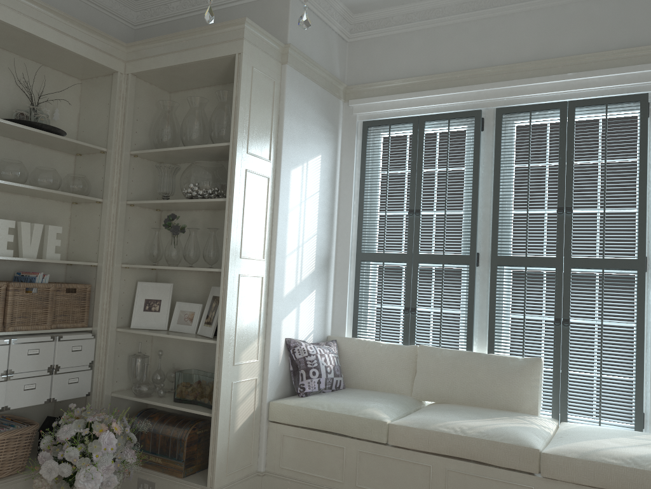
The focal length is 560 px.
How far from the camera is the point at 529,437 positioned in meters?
2.80

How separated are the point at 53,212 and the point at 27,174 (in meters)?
0.50

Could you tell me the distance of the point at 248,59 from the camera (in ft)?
10.7

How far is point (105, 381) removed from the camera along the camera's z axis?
3.53m

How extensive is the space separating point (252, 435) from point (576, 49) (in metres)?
3.07

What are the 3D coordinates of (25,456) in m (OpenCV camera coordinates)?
(-1.69, 1.19, 3.18)

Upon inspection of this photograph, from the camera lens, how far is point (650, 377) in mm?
3181

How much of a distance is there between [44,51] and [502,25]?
289 cm

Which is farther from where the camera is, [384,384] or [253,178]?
[384,384]

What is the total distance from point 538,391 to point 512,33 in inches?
89.5

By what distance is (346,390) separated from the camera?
12.2 ft

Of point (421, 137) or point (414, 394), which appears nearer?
point (414, 394)

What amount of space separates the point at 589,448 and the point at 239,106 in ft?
8.25

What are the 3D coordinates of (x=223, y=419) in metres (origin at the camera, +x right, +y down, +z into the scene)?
(-0.56, 0.96, 3.11)

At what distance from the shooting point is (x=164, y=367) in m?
3.81

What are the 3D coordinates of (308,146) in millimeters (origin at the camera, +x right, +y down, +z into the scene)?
(-118, -661, 3796)

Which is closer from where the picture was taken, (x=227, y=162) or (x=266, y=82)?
(x=266, y=82)

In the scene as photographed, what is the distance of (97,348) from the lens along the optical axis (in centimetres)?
353

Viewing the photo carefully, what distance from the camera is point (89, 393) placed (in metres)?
3.46

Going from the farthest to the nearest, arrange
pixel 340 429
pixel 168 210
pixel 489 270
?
pixel 168 210 → pixel 489 270 → pixel 340 429

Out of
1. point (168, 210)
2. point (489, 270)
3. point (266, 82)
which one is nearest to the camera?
point (266, 82)

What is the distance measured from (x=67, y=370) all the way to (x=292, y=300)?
4.58ft

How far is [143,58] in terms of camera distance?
11.8 feet
